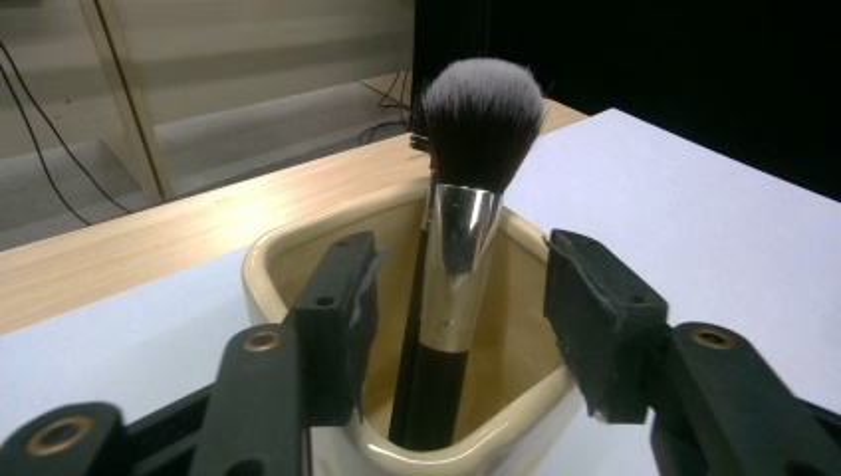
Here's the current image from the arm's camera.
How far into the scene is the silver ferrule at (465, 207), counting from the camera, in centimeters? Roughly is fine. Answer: 12 centimeters
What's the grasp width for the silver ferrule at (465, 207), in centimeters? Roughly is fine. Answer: 2 centimeters
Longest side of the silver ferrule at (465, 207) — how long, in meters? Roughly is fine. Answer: 0.05 meters
